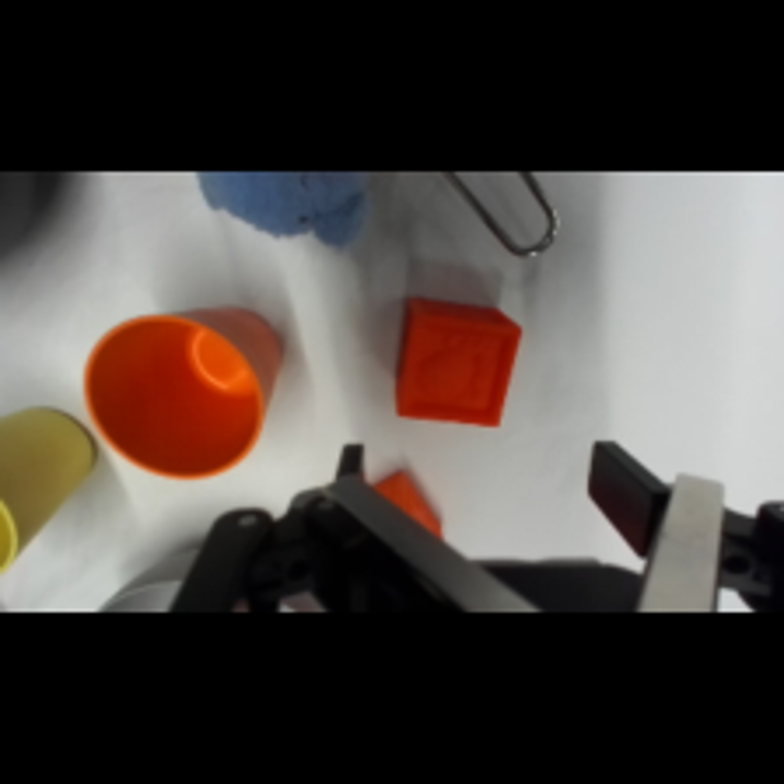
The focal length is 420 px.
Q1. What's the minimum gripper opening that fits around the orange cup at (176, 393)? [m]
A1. 0.086 m

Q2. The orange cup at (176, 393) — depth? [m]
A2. 0.237 m

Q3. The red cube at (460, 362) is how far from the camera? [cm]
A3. 21.2 cm

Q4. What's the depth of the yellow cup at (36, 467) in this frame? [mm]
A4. 230 mm

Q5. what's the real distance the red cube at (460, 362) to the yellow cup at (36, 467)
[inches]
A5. 9.3 in

